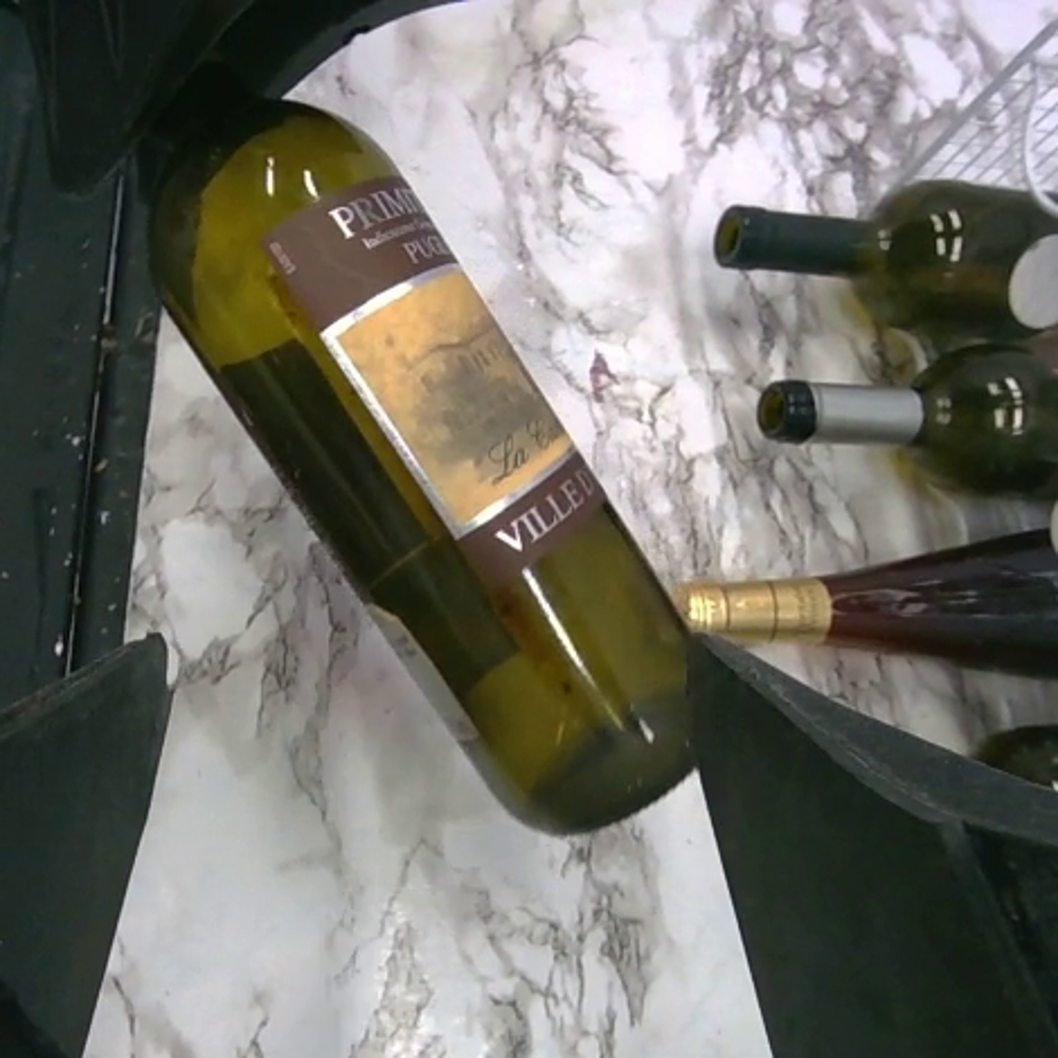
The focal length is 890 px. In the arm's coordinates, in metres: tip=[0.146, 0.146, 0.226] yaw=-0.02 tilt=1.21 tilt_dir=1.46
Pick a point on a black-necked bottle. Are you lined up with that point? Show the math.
Black-necked bottle: pixel (318, 291)
Where the gripper would land, going straight down: (315, 772)
Offset right in the image ≈ -0.018 m
Offset up in the image ≈ 0.096 m
Image right, in the arm's axes = (cos(yaw), sin(yaw)) = (cos(-0.02), sin(-0.02)) = (1.000, -0.020)
Image up, in the arm's axes = (-sin(yaw), cos(yaw)) = (0.020, 1.000)
Move = offset right · image right + offset up · image up = -0.018 · (1.000, -0.020) + 0.096 · (0.020, 1.000) = (-0.016, 0.096) m
Goal = tip + move = (0.146, 0.146) + (-0.016, 0.096) = (0.130, 0.242) m
Length of the move = √((-0.016)² + 0.096²) = 0.097 m
Lined up (within 0.02 m)? 0.097 ≥ 0.02, so no
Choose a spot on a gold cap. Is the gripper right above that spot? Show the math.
Gold cap: pixel (788, 608)
Where the gripper would land, going straight down: (315, 772)
Offset right in the image ≈ 0.194 m
Offset up in the image ≈ 0.066 m
Image right, in the arm's axes = (cos(yaw), sin(yaw)) = (cos(-0.02), sin(-0.02)) = (1.000, -0.020)
Image up, in the arm's axes = (-sin(yaw), cos(yaw)) = (0.020, 1.000)
Move = offset right · image right + offset up · image up = 0.194 · (1.000, -0.020) + 0.066 · (0.020, 1.000) = (0.195, 0.062) m
Goal = tip + move = (0.146, 0.146) + (0.195, 0.062) = (0.341, 0.208) m
Length of the move = √(0.195² + 0.062²) = 0.205 m
Lined up (within 0.02 m)? 0.205 ≥ 0.02, so no
